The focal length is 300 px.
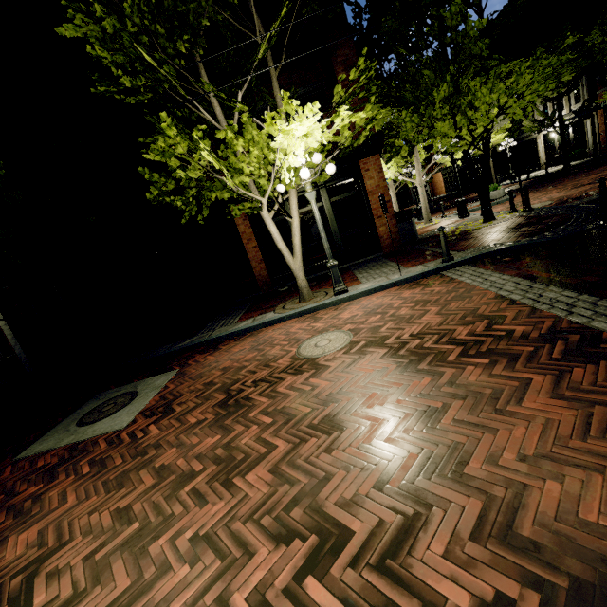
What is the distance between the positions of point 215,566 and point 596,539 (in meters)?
2.28

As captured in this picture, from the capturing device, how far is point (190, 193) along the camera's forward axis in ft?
23.5

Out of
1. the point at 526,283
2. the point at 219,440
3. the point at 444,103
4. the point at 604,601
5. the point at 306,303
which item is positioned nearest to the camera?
the point at 604,601

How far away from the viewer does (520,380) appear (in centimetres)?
289

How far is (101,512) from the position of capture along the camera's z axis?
3039 mm

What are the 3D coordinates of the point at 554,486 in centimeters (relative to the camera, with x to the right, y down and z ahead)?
(157, 114, 189)

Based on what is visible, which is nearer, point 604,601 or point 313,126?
point 604,601

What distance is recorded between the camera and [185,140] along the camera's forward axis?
6211 millimetres

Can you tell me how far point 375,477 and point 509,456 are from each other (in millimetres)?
978

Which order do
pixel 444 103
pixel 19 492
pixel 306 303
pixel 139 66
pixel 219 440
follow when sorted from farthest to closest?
pixel 444 103 > pixel 306 303 > pixel 139 66 > pixel 19 492 > pixel 219 440

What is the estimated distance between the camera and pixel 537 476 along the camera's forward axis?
1.99m

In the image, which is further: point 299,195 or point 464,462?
point 299,195

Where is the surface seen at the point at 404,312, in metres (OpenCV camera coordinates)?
(1.84, 0.16, 5.54)

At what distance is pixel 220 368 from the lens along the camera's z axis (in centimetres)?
590

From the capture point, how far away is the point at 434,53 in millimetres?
10133

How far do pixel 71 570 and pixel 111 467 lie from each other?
140 cm

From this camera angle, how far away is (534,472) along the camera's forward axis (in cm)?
202

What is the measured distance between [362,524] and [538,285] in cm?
458

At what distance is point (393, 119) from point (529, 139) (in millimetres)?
23387

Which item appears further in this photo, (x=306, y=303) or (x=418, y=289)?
(x=306, y=303)

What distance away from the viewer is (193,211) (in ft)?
28.5

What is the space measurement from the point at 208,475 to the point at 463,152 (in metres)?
12.0

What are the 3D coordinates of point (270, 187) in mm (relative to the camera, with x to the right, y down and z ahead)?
(-768, -2728, 7125)
